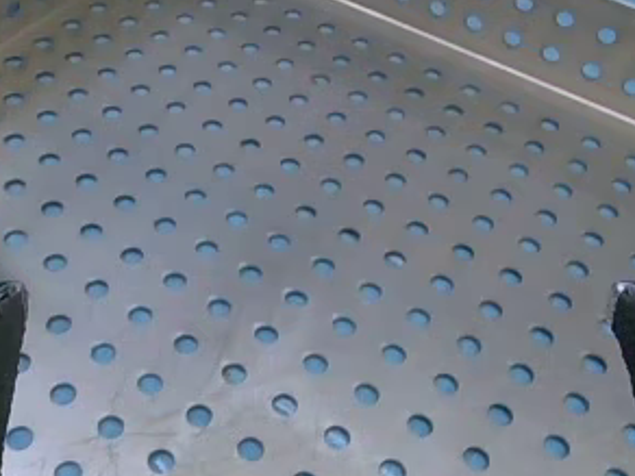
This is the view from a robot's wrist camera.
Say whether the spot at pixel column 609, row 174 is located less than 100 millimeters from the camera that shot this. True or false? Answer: false
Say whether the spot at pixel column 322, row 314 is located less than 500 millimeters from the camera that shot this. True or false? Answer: true
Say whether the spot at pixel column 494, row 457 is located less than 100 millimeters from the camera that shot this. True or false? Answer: false
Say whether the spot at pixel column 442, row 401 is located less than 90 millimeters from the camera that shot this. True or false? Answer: false
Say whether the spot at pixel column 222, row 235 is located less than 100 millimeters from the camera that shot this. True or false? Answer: false
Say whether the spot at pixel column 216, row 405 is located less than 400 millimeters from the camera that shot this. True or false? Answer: true
